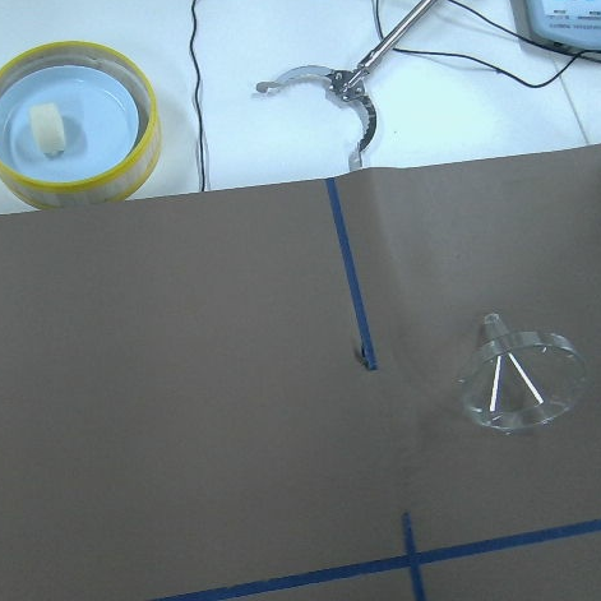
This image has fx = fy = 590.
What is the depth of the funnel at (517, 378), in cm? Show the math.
True size ≈ 11.5 cm
Opposite edges: (471, 363), (578, 398)
Size in the image = √((578 − 471)² + (398 − 363)²) = 113 px
Depth = focal length × true size ÷ size in the image = 590 × 11.5 ÷ 113 = 60.0 cm
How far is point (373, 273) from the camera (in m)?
0.63
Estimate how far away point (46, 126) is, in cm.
70.4
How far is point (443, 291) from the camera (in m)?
0.62
